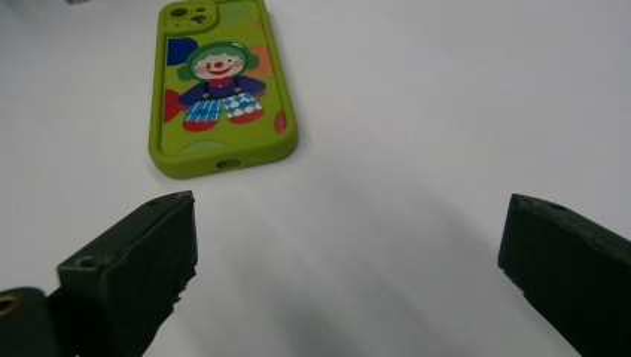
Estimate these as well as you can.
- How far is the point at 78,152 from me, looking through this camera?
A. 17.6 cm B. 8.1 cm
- A
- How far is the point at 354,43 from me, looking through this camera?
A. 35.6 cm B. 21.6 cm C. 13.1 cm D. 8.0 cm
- B
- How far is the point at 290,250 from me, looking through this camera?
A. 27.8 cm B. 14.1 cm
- B
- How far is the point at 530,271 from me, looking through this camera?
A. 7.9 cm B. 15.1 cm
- A
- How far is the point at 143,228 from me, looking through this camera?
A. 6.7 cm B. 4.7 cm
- A
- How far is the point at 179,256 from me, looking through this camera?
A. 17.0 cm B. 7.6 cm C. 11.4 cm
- B
